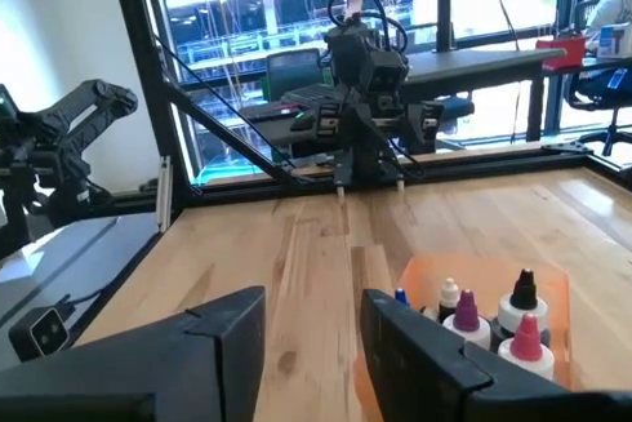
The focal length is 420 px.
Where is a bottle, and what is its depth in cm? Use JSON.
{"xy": [464, 323], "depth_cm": 24.2}
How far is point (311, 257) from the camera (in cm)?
55.6
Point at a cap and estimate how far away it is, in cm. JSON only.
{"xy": [526, 349], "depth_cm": 21.3}
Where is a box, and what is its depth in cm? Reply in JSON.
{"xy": [619, 45], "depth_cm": 188.1}
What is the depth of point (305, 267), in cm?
53.4
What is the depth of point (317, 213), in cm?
69.1
